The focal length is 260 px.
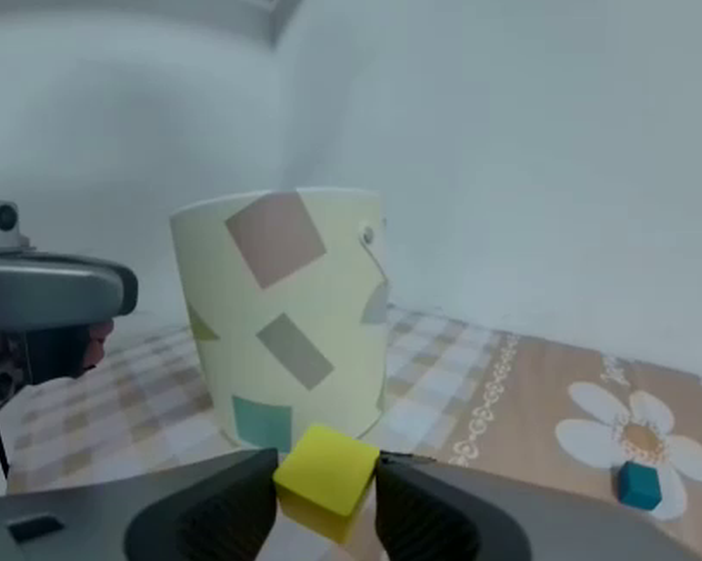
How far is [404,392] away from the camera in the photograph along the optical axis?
252 millimetres

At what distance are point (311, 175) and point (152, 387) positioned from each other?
54.6 cm

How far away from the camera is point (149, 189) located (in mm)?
425

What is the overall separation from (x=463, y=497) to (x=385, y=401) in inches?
7.40

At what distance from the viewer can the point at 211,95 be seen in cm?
50.2

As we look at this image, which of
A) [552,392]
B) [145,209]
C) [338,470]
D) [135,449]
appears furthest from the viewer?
[145,209]

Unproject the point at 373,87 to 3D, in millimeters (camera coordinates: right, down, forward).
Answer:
(49, -384, 472)

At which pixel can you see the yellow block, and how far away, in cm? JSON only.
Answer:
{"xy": [326, 472], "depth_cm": 8.8}

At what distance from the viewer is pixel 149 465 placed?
0.464 ft

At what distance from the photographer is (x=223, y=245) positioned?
140mm

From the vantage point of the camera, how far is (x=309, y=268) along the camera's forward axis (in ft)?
0.489

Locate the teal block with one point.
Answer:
(639,485)

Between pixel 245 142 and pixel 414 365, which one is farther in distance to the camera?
pixel 245 142

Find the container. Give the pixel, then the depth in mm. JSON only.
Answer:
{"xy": [282, 316], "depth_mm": 149}

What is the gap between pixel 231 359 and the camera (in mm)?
156

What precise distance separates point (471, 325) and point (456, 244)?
0.141 metres

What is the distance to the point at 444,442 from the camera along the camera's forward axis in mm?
182

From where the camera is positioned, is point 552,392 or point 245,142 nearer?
point 552,392

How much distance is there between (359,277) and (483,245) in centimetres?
32.6

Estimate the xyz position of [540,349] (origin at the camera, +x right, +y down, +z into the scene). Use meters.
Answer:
(0.277, 0.090, 0.327)
